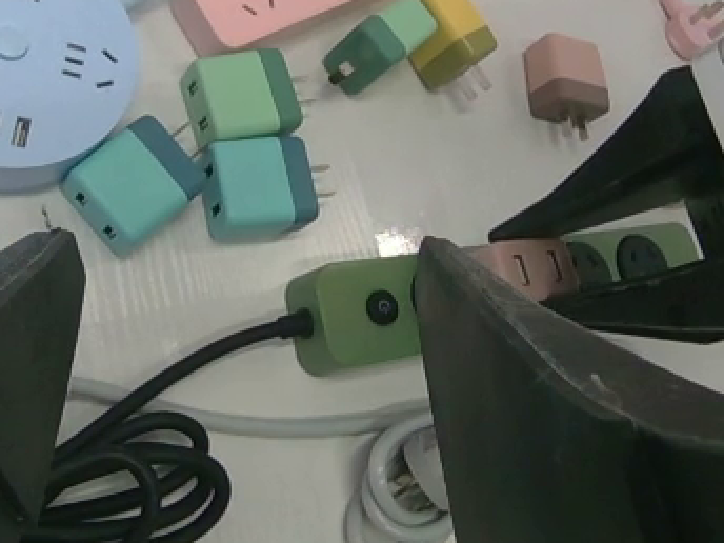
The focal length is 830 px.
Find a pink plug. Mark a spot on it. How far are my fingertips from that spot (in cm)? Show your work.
Where the fingertips would meet: at (244, 247), depth ≈ 15.0 cm
Pink plug: at (685, 24), depth ≈ 55.9 cm
Forward = object depth - fingertip depth = 55.9 - 15.0 = 40.9 cm
Right of the fingertips ≈ 28.8 cm
Down from the fingertips ≈ -10.7 cm
Straight-line distance = sqrt(forward^2 + right^2 + down^2) = sqrt(40.9^2 + 28.8^2 + (-10.7)^2) = 51.2 cm
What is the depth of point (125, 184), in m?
0.335
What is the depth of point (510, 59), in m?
0.494
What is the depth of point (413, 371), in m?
0.391
